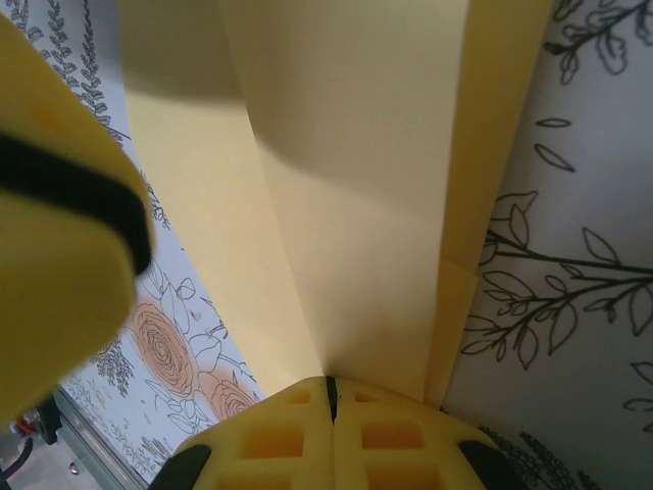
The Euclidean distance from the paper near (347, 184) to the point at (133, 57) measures 0.07 m.
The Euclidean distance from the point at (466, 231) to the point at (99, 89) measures 0.11 m.
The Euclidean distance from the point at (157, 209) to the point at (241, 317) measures 0.04 m.
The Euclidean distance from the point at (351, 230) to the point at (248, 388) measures 0.07 m.
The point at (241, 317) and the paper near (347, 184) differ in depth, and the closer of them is the paper near (347, 184).
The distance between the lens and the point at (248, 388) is 0.12 m.
